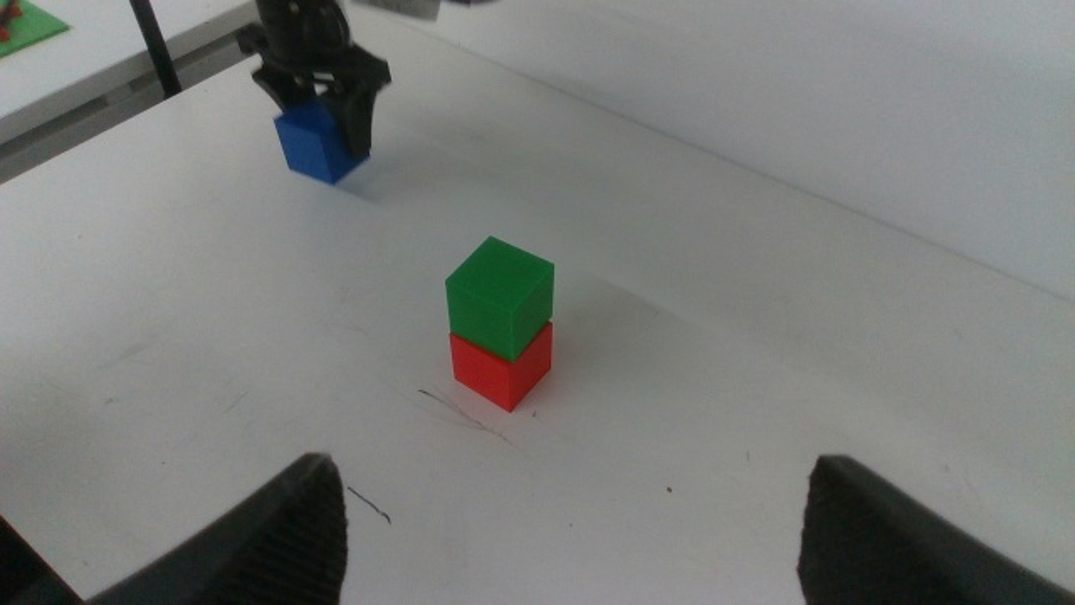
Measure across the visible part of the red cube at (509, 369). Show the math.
Physical span ~ 6.7 cm
Opposite edges: (456, 376), (549, 364)
Apparent span = sqrt((549 - 456)**2 + (376 - 364)**2) = 94 px
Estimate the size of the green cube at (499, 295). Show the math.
Physical span ~ 6.7 cm
Opposite edges: (476, 343), (522, 251)
Apparent span = sqrt((522 - 476)**2 + (343 - 251)**2) = 103 px
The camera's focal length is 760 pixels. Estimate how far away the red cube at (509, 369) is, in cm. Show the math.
Depth = focal length * physical span / apparent span = 760 * 6.7 / 94 = 54.2 cm
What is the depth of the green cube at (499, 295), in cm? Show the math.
Depth = focal length * physical span / apparent span = 760 * 6.7 / 103 = 49.4 cm
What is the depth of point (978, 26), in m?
0.534
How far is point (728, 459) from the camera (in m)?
0.503
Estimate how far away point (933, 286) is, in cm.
61.6
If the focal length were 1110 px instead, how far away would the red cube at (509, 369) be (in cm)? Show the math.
Depth = focal length * physical span / apparent span = 1110 * 6.7 / 94 = 79.1 cm
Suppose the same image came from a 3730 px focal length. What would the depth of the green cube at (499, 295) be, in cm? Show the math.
Depth = focal length * physical span / apparent span = 3730 * 6.7 / 103 = 242.6 cm
